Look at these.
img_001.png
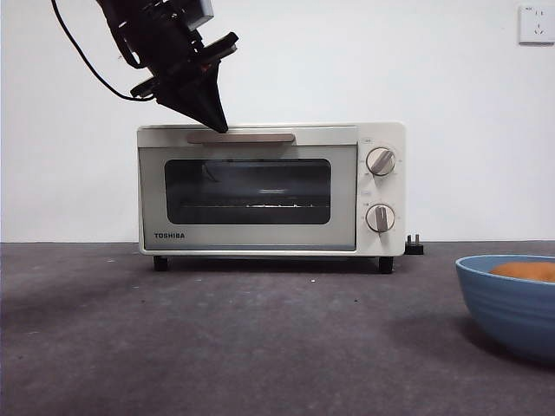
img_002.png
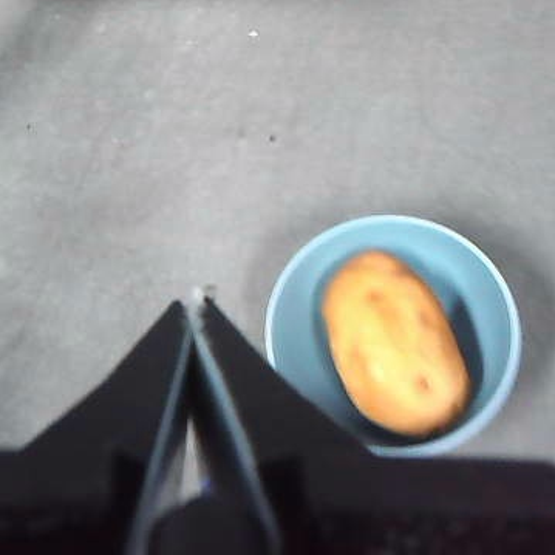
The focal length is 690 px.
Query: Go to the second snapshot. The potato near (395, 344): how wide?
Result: 6.1 cm
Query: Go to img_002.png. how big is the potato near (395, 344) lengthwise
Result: 9.3 cm
